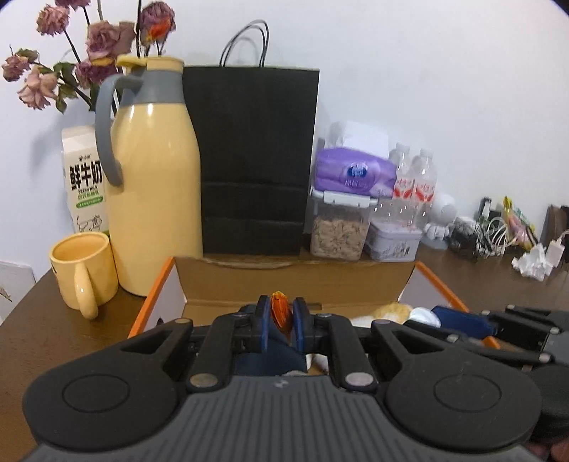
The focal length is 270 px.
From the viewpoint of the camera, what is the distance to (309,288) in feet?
1.103

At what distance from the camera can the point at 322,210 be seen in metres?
0.447

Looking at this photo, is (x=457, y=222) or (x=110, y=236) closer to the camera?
(x=110, y=236)

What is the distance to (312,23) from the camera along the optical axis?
0.414 metres

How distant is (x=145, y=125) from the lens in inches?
10.12

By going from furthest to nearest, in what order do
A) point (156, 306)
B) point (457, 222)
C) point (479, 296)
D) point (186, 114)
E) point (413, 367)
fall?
point (457, 222) > point (479, 296) > point (186, 114) > point (156, 306) > point (413, 367)

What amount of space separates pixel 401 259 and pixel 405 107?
1.115 ft

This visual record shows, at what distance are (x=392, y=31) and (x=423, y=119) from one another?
22.3 centimetres

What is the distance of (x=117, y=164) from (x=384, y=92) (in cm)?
52.7

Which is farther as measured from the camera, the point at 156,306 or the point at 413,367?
the point at 156,306

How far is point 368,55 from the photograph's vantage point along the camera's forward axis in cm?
45.0

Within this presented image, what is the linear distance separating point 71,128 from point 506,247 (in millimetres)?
1056

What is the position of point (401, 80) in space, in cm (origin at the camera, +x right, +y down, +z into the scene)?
(26.6, -35.2, 47.7)

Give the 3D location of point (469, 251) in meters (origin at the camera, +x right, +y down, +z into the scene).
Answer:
(0.477, 0.036, 0.558)

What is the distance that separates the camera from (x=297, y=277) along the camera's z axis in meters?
0.327

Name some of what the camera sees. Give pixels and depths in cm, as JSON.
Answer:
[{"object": "yellow mug", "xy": [83, 273], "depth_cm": 24.3}, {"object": "yellow jug", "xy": [153, 184], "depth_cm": 28.0}, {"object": "cardboard box", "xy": [295, 284], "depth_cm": 33.1}, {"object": "black paper bag", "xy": [256, 160], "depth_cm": 42.2}]

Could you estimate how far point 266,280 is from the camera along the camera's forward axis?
1.063 ft

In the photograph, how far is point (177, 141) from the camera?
289 millimetres
